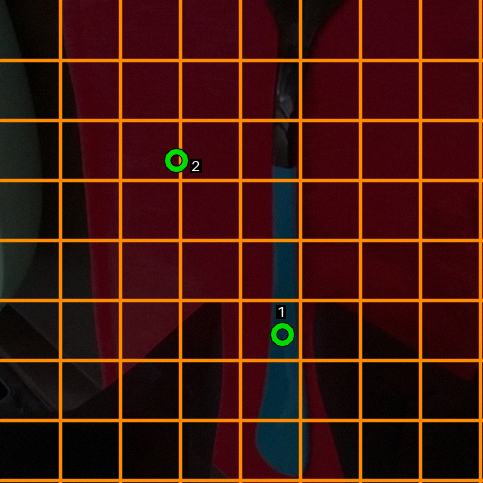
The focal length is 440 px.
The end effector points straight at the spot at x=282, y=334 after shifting 0.6 centimetres to the right and 1.1 centimetres down.
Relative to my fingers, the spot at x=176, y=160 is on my left.
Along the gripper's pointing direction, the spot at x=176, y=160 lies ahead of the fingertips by 2.6 centimetres.
